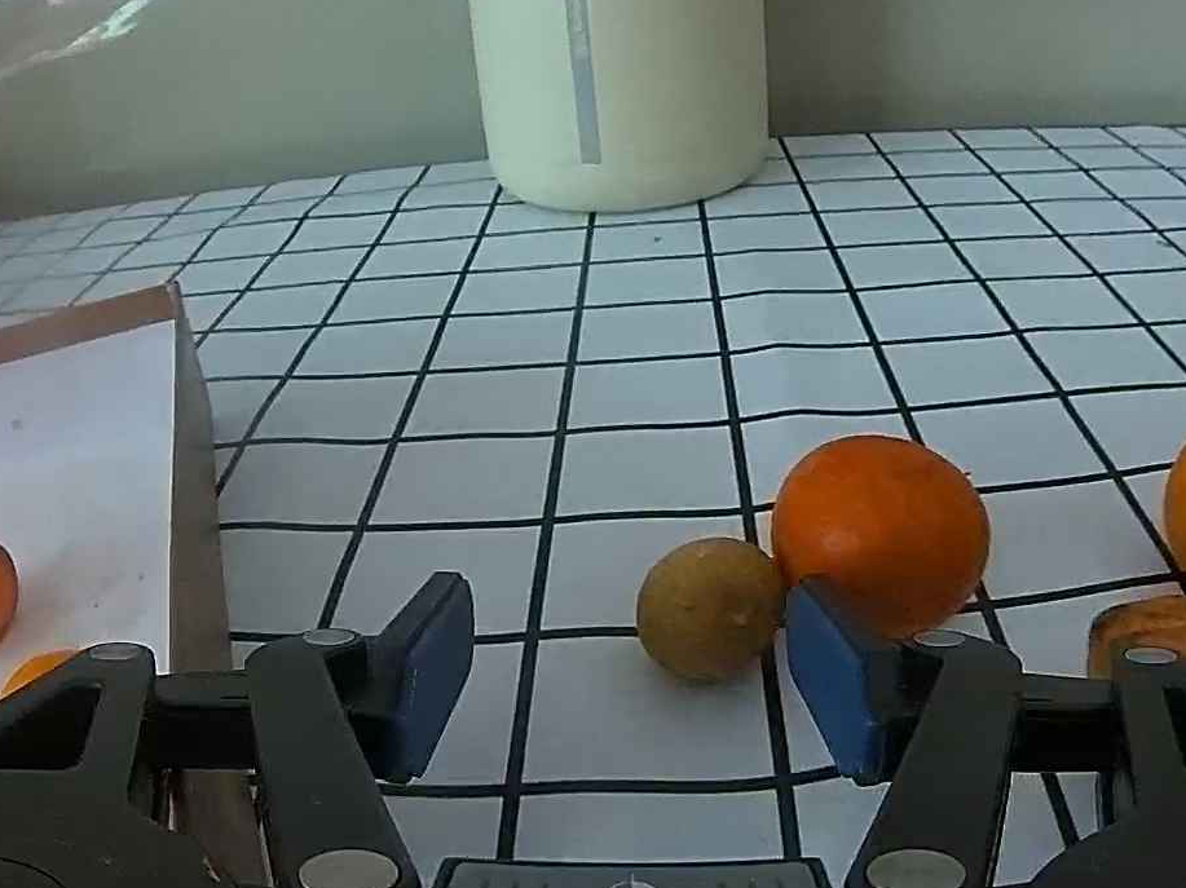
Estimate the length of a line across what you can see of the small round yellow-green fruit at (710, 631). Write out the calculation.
Physical size ≈ 2.7 cm
Endpoints: (710, 538), (710, 684)
Size in the image = 684 − 538 = 146 px
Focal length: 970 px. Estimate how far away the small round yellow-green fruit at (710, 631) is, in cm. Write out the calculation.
Depth = focal length × physical size ÷ size in the image = 970 × 2.7 ÷ 146 = 17.9 cm
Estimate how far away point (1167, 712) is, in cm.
7.8
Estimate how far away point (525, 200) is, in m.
0.434
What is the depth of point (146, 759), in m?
0.076
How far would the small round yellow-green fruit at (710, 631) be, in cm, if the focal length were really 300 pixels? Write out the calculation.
Depth = focal length × physical size ÷ size in the image = 300 × 2.7 ÷ 146 = 5.5 cm
